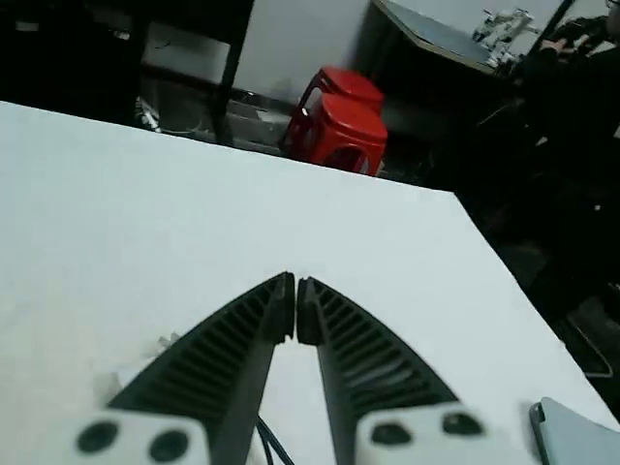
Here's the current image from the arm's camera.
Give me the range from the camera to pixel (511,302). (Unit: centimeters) 48.9 cm.
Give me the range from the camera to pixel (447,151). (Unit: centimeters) 192.7 cm.
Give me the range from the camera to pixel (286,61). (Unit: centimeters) 208.1 cm.
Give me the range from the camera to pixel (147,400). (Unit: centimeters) 8.3 cm.
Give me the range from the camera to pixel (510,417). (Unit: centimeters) 36.6 cm.
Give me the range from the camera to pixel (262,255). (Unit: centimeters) 41.3 cm.
